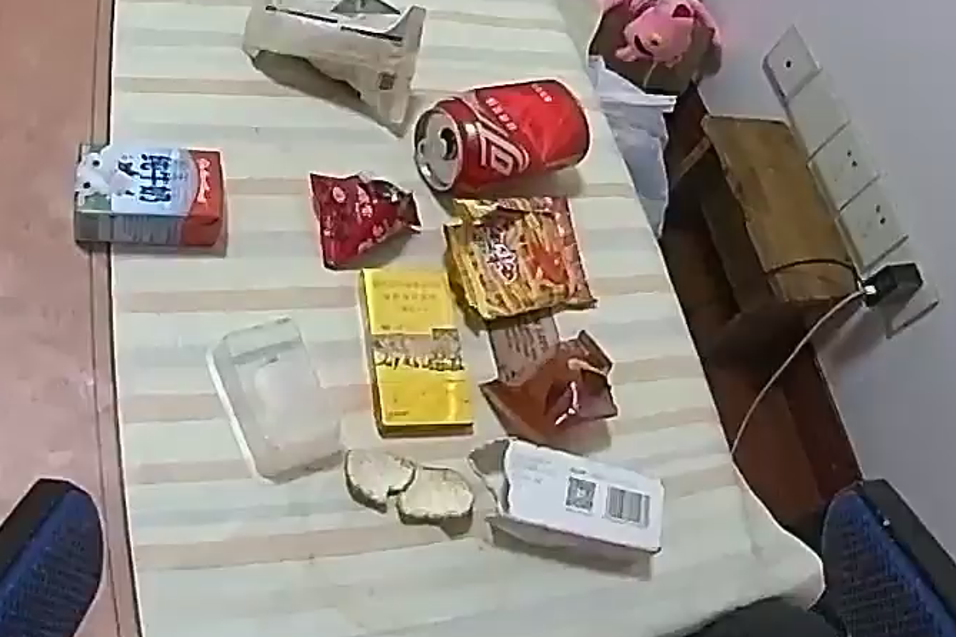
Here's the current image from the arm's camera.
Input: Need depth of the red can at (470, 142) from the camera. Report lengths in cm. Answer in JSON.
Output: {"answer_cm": 55.5}
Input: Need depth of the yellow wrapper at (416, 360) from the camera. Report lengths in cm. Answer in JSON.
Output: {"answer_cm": 50.8}
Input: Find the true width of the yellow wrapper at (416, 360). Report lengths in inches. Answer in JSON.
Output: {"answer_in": 2.2}
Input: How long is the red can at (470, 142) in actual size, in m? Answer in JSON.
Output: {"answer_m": 0.120}
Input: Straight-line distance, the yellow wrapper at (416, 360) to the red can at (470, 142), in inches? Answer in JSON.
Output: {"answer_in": 5.7}
